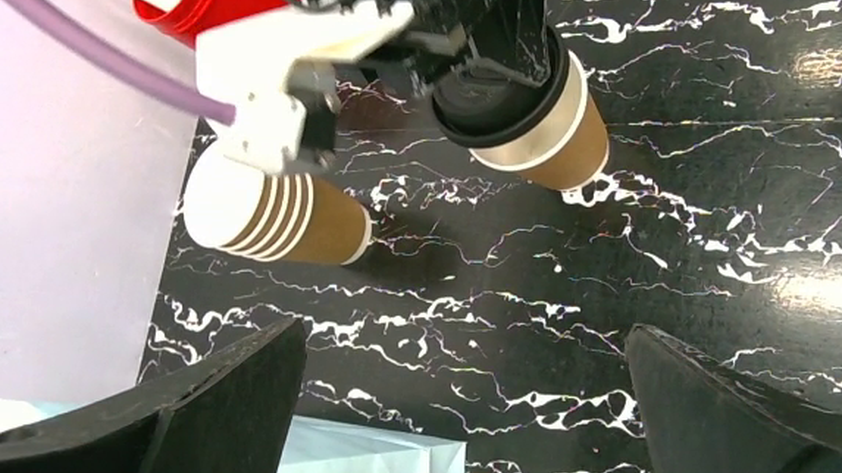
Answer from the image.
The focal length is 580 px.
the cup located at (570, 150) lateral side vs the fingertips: right
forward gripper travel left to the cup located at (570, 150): 208 millimeters
